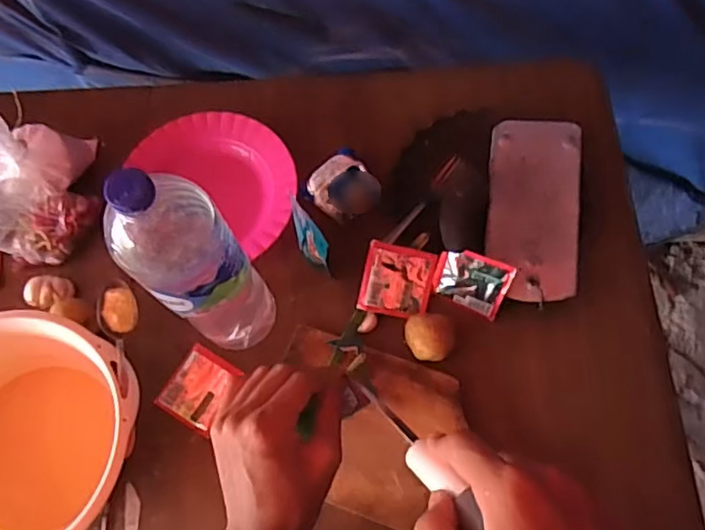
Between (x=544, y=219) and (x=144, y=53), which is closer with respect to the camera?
(x=544, y=219)

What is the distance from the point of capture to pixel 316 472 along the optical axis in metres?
0.36

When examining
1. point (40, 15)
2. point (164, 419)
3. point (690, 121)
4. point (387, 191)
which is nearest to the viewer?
point (164, 419)

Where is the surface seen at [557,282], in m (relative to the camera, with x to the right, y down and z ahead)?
(0.225, 0.019, 0.655)

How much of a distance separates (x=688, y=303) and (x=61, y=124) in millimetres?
1415

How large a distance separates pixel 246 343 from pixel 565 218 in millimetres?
397

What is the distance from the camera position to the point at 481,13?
1008 millimetres

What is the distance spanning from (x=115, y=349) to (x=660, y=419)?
1.858 ft

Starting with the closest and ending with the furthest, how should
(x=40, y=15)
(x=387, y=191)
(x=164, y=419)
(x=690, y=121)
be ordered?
(x=164, y=419) < (x=387, y=191) < (x=40, y=15) < (x=690, y=121)

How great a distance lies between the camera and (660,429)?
0.62 meters

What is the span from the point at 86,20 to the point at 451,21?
0.61 metres

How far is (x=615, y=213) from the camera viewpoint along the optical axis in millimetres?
705

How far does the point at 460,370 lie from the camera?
654mm

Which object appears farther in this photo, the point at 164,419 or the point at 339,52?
the point at 339,52

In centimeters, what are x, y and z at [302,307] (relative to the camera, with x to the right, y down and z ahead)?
(-5.9, 5.0, 70.6)

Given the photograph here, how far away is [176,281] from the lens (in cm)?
46.7

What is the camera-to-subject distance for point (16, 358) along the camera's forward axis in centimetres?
66.9

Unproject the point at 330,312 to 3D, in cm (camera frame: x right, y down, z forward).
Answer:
(-2.6, 5.7, 71.0)

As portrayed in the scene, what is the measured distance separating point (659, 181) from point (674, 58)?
0.45 m

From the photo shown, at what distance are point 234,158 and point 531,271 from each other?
1.263 ft

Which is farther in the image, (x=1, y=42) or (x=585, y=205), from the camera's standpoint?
(x=1, y=42)

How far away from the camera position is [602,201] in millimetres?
702

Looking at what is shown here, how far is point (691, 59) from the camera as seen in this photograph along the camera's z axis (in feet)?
3.60
